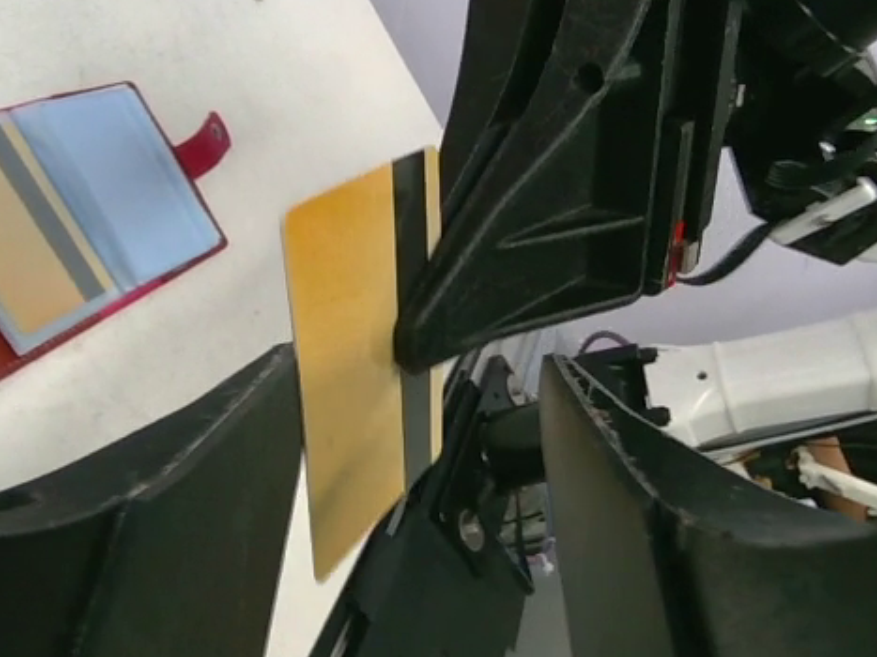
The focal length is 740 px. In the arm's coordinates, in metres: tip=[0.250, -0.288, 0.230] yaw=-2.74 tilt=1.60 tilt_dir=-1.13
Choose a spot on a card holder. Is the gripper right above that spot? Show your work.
Card holder: at (40, 214)
Spot straight below the gripper: (359, 390)
Error right in the picture ~ -0.021 m
Error up in the picture ~ 0.146 m
Picture right, in the arm's axes = (cos(yaw), sin(yaw)) = (cos(-2.74), sin(-2.74)) = (-0.920, -0.391)
Picture up, in the arm's axes = (-sin(yaw), cos(yaw)) = (0.391, -0.920)
Move = error right * picture right + error up * picture up = -0.021 * (-0.920, -0.391) + 0.146 * (0.391, -0.920) = (0.076, -0.126) m
Goal = tip + move = (0.250, -0.288) + (0.076, -0.126) = (0.326, -0.414) m
Length of the move = sqrt(0.076**2 + (-0.126)**2) = 0.147 m
Lined up (within 0.02 m)? 0.147 >= 0.02, so no
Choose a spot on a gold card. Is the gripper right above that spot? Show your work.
Gold card: at (361, 239)
Spot straight below the gripper: (359, 390)
Error right in the picture ~ -0.022 m
Error up in the picture ~ 0.018 m
Picture right, in the arm's axes = (cos(yaw), sin(yaw)) = (cos(-2.74), sin(-2.74)) = (-0.920, -0.391)
Picture up, in the arm's axes = (-sin(yaw), cos(yaw)) = (0.391, -0.920)
Move = error right * picture right + error up * picture up = -0.022 * (-0.920, -0.391) + 0.018 * (0.391, -0.920) = (0.027, -0.008) m
Goal = tip + move = (0.250, -0.288) + (0.027, -0.008) = (0.277, -0.296) m
Length of the move = sqrt(0.027**2 + (-0.008)**2) = 0.028 m
Lined up (within 0.02 m)? 0.028 >= 0.02, so no
